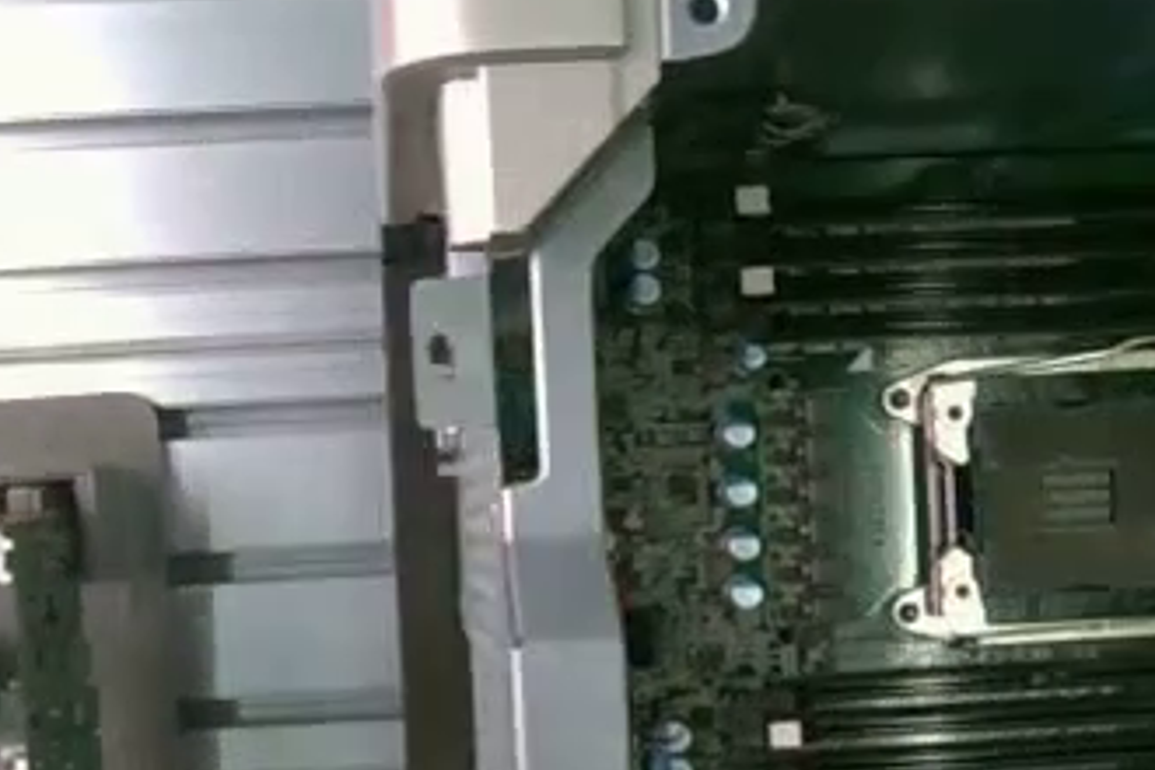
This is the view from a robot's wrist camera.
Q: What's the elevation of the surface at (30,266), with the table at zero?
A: 0 millimeters
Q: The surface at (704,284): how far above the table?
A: 19 millimeters
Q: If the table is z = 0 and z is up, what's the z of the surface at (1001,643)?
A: 18 millimeters
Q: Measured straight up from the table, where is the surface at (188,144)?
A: 0 millimeters
